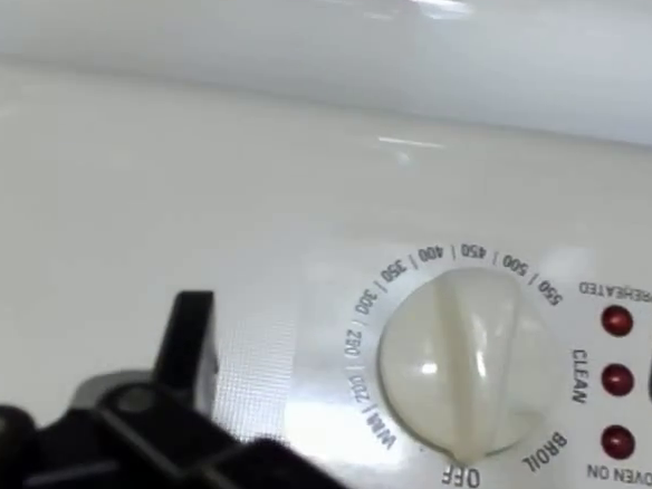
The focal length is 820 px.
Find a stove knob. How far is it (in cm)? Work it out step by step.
Pixel: (471, 364)
Opposite edges: (419, 287), (512, 447)
Apparent span = sqrt((512 - 419)^2 + (447 - 287)^2) = 185 px
Physical span ≈ 5.2 cm
Depth = focal length * physical span / apparent span = 820 * 5.2 / 185 = 23.0 cm
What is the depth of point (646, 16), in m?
0.376
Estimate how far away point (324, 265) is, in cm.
25.3
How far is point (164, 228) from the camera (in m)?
0.256
